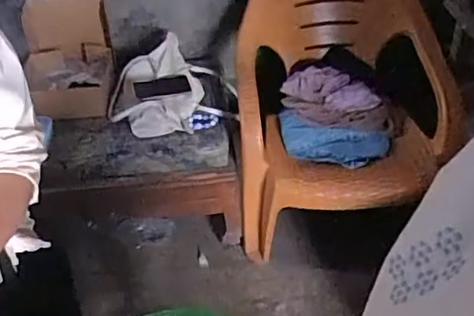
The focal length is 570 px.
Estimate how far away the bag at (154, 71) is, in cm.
172.2
